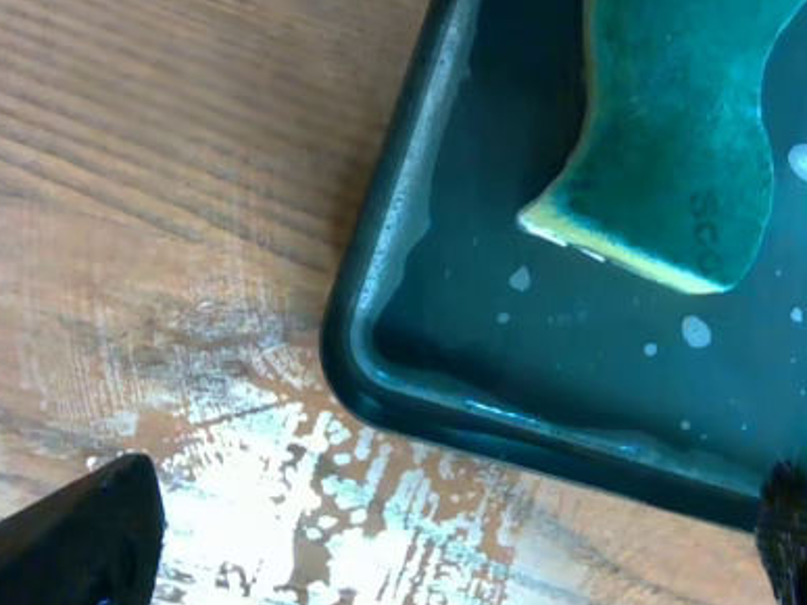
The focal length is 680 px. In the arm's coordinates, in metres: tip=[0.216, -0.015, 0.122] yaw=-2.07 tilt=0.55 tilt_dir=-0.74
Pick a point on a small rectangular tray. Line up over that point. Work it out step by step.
Small rectangular tray: at (509, 351)
Where the gripper would land: (403, 396)
Gap right in the image ≈ 0.035 m
Gap up in the image ≈ 0.012 m
Image right, in the arm's axes = (cos(yaw), sin(yaw)) = (cos(-2.07), sin(-2.07)) = (-0.479, -0.878)
Image up, in the arm's axes = (-sin(yaw), cos(yaw)) = (0.878, -0.479)
Move = gap right * image right + gap up * image up = 0.035 * (-0.479, -0.878) + 0.012 * (0.878, -0.479) = (-0.006, -0.036) m
New position = tip + move = (0.216, -0.015) + (-0.006, -0.036) = (0.210, -0.051) m
Distance to move = sqrt((-0.006)^2 + (-0.036)^2) = 0.036 m
Lined up to begin with (within 0.02 m)? 0.036 >= 0.02, so no
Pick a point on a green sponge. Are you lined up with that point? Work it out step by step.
Green sponge: at (657, 199)
Where the gripper would land: (403, 396)
Gap right in the image ≈ 0.075 m
Gap up in the image ≈ 0.060 m
Image right, in the arm's axes = (cos(yaw), sin(yaw)) = (cos(-2.07), sin(-2.07)) = (-0.479, -0.878)
Image up, in the arm's axes = (-sin(yaw), cos(yaw)) = (0.878, -0.479)
Move = gap right * image right + gap up * image up = 0.075 * (-0.479, -0.878) + 0.060 * (0.878, -0.479) = (0.017, -0.095) m
New position = tip + move = (0.216, -0.015) + (0.017, -0.095) = (0.233, -0.110) m
Distance to move = sqrt(0.017^2 + (-0.095)^2) = 0.097 m
Lined up (within 0.02 m)? 0.097 >= 0.02, so no
